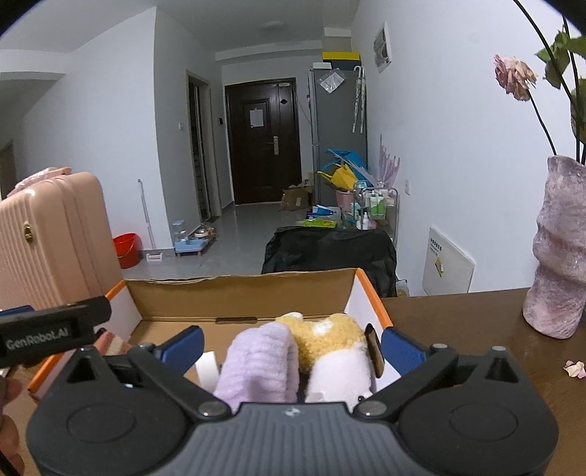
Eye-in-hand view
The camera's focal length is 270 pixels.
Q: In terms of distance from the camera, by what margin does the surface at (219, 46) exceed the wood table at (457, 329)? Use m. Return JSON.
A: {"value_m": 2.68}
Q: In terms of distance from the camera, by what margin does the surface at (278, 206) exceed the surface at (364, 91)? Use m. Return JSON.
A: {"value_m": 2.02}
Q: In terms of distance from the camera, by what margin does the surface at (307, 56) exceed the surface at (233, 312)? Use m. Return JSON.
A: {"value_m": 3.03}
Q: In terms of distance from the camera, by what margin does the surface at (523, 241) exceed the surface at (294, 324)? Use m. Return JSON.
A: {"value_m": 0.28}
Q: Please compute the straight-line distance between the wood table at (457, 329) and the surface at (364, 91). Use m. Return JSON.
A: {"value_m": 2.63}
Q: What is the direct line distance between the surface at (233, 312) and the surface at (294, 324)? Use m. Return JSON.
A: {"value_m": 0.12}
